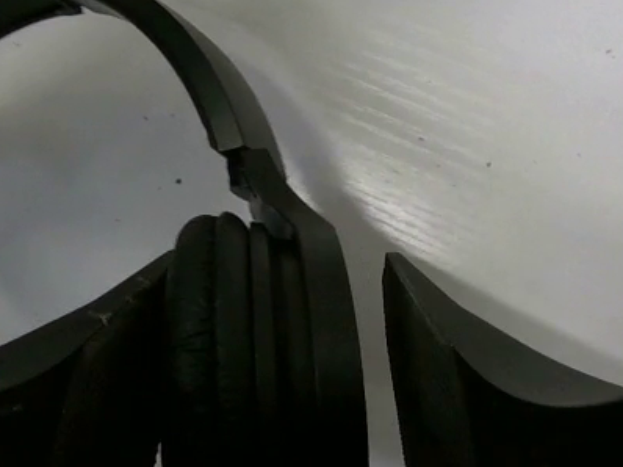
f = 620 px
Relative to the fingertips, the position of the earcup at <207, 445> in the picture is lower.
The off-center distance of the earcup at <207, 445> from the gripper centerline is 0.01 metres left.
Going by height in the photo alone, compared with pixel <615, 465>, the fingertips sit higher.
